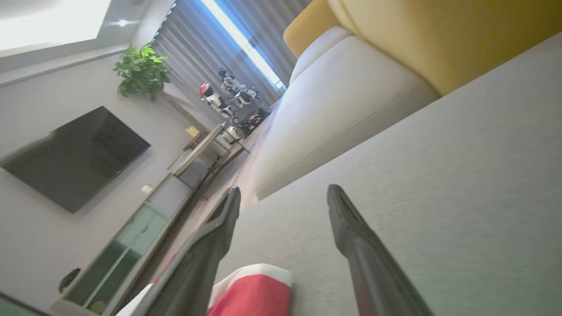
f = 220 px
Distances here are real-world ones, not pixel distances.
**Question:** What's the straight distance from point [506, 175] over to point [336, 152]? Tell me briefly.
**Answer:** Just about 40cm.

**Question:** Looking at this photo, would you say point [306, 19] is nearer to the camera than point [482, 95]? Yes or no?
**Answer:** No.

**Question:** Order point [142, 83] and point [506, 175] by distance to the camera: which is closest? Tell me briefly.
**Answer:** Point [506, 175], I think.

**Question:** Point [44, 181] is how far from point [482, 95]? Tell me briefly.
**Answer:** 291cm

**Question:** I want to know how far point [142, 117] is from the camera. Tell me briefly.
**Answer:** It's 312cm away.

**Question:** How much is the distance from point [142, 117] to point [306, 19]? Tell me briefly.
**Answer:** Around 257cm.

